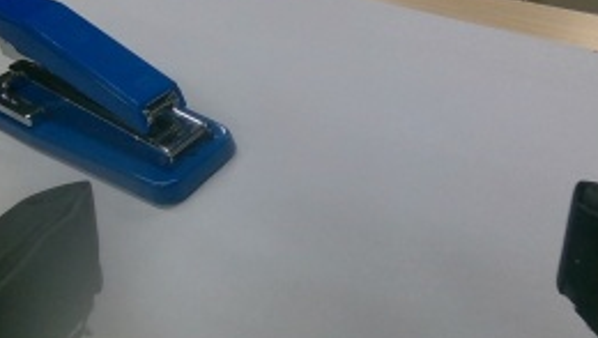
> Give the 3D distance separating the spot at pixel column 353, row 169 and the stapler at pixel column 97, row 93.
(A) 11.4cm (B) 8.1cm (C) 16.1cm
(A) 11.4cm
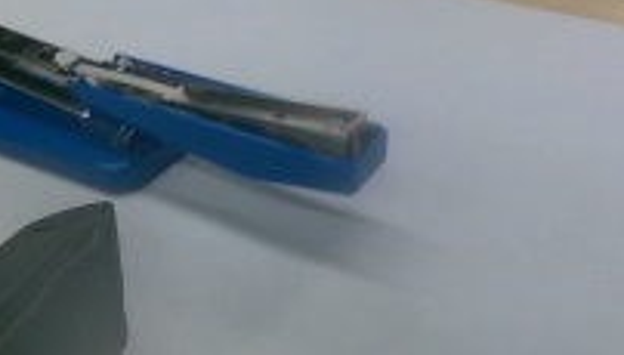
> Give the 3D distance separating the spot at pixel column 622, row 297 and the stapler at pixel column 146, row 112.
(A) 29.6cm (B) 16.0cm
(B) 16.0cm
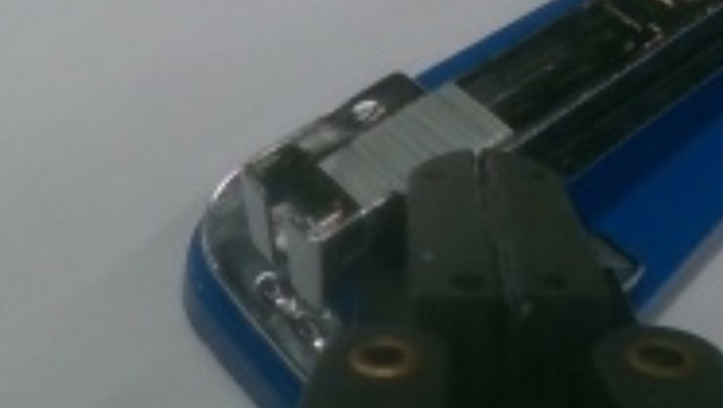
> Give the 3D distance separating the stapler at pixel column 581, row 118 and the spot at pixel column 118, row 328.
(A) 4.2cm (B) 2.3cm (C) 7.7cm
(C) 7.7cm
